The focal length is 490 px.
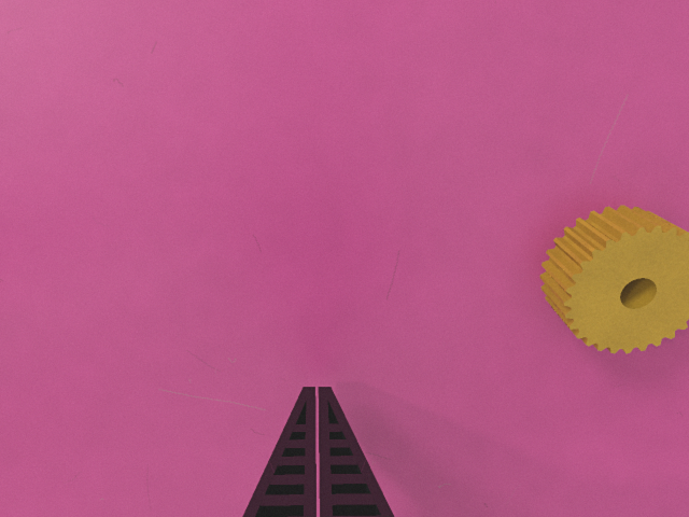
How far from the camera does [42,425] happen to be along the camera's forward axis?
0.531ft

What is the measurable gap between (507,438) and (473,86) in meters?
0.116

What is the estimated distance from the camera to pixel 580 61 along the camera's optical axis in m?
0.122

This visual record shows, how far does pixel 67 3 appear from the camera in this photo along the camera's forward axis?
0.364 feet

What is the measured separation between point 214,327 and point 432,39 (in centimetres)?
9.9

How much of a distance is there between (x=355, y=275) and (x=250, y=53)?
2.56 inches

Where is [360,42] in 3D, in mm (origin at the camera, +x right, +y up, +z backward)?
(4, 51, -118)

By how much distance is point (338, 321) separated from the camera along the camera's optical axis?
0.489 feet

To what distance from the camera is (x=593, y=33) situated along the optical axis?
0.119 metres

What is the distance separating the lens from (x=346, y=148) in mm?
128

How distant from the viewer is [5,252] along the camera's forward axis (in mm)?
136

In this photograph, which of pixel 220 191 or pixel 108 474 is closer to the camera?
pixel 220 191

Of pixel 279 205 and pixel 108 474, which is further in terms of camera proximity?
pixel 108 474

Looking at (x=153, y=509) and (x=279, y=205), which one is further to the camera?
(x=153, y=509)

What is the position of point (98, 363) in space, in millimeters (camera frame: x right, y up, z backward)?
(-78, -33, -152)

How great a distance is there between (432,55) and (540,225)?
0.181 ft

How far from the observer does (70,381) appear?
6.09 inches
